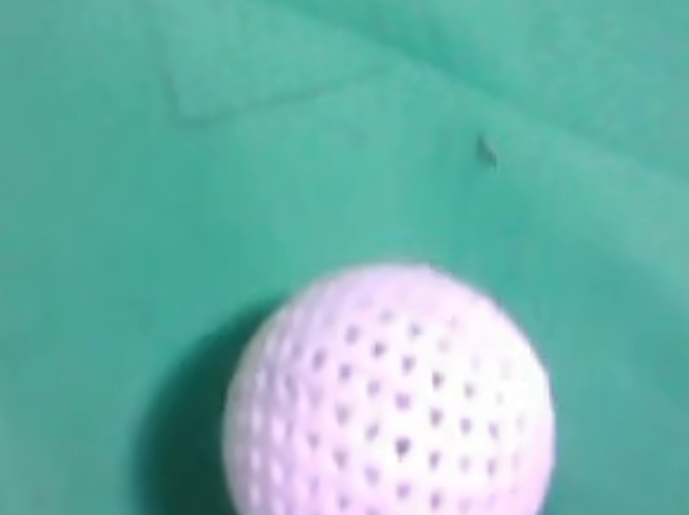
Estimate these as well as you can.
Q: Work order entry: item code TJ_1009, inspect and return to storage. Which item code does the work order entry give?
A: The work order gives the item code TJ_1009.
Q: For this photo, is the spot at pixel [51, 411] or the ball @ [393, 437] closer to the camera?
A: I'd say the ball @ [393, 437].
Q: Who's farther from the camera here, the spot at pixel [276, 369] or the spot at pixel [283, 1]?
A: The more distant is the spot at pixel [283, 1].
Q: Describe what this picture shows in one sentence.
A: A pale, round ball covered in small dimples or holes rests on a green surface with faint creases and a small dark speck.
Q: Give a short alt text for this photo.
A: Dimpled ball on green surface
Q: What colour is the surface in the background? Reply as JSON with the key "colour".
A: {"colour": "green"}
